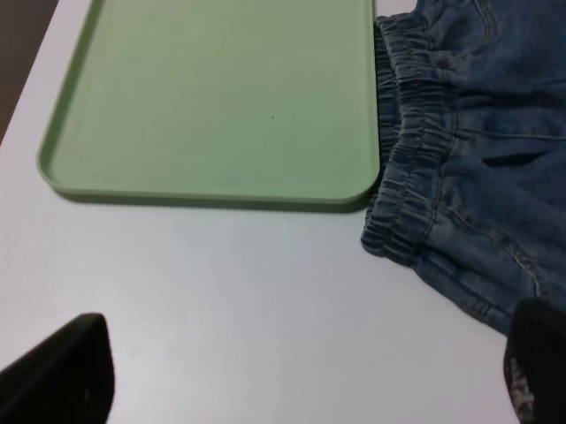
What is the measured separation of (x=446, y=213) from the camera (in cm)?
39.8

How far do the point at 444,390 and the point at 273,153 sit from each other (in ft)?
0.720

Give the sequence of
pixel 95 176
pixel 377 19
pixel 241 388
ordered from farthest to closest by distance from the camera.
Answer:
1. pixel 377 19
2. pixel 95 176
3. pixel 241 388

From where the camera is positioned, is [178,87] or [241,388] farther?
[178,87]

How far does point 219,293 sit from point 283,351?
2.40 inches

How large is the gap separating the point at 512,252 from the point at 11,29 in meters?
0.498

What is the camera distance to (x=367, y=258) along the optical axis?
39.5cm

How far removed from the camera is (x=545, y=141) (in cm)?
42.8

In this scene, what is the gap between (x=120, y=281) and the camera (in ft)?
1.267

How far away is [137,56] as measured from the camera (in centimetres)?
50.1

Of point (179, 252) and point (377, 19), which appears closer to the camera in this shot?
point (179, 252)

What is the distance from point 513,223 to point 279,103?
21.3 centimetres

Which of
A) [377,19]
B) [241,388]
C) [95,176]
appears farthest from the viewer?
[377,19]

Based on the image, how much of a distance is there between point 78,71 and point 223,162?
0.169m

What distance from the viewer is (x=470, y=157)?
430mm

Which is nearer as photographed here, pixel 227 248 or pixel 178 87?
pixel 227 248

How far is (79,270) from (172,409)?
0.123 m

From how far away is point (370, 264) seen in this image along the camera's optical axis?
15.44 inches

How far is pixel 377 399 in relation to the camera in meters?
0.343

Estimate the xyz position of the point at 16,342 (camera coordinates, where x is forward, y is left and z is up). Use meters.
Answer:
(0.363, 0.179, -0.088)

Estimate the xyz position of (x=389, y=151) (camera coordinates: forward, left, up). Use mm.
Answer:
(442, -87, 49)

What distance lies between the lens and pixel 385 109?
464 millimetres

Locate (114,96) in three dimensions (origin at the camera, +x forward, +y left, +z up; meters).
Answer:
(0.476, 0.148, 0.100)
